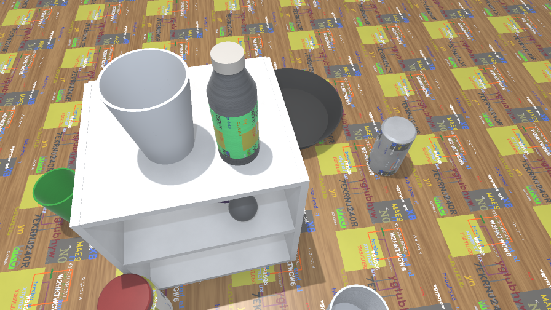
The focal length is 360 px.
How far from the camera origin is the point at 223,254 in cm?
64.6

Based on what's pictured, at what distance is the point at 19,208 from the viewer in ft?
2.307

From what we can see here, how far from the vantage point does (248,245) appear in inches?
25.81

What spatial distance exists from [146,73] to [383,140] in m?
0.451

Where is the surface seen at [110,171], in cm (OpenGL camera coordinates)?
(-19.3, -1.9, -41.9)

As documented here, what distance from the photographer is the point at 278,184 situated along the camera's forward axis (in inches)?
16.22

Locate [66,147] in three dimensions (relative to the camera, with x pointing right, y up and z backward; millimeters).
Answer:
(-460, 17, -787)

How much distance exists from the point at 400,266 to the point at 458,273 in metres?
0.102

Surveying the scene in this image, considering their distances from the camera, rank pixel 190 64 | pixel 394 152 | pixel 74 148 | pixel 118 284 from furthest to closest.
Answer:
pixel 190 64
pixel 74 148
pixel 394 152
pixel 118 284

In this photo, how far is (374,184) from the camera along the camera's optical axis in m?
0.744

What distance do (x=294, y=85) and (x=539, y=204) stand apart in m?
0.579

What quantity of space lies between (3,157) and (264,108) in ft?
2.109

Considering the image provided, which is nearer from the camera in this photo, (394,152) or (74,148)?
(394,152)

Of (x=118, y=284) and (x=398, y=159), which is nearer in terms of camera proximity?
(x=118, y=284)

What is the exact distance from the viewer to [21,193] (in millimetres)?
721

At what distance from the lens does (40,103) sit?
86.0cm

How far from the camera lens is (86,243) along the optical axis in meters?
0.664

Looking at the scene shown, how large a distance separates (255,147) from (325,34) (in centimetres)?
71.2

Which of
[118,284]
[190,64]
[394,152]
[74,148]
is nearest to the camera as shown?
[118,284]

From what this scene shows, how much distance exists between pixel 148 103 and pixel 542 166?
2.662 ft

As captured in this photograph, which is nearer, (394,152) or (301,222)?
(301,222)

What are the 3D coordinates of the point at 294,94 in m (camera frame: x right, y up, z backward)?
(0.048, 0.149, -0.880)

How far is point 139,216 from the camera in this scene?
0.395 m
